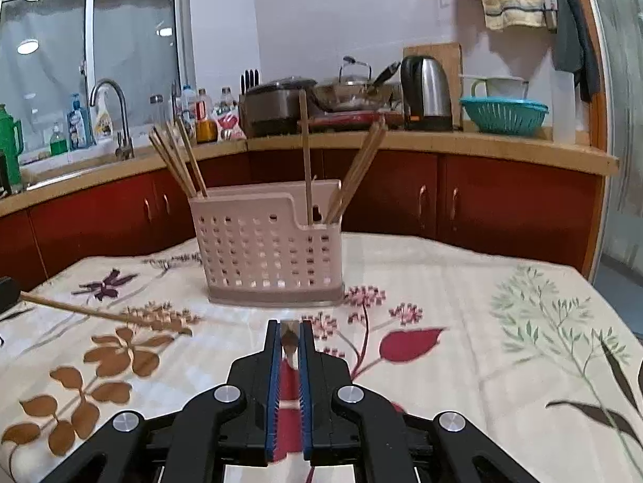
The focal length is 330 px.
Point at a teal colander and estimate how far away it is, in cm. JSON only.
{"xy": [495, 116], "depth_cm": 74.5}
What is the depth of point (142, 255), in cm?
95.6
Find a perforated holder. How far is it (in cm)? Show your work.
Location: (258, 256)
Endpoints: (200, 250), (340, 240)
Size in pixels = sqrt((340 - 200)**2 + (250 - 240)**2) = 140 px
Physical size ~ 18.0 cm
Distance from the camera = focal length * physical size / size in pixels = 330 * 18.0 / 140 = 42.4 cm
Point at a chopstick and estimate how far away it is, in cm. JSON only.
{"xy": [375, 135], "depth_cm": 28.1}
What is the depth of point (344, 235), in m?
0.68
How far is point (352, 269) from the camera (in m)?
0.51
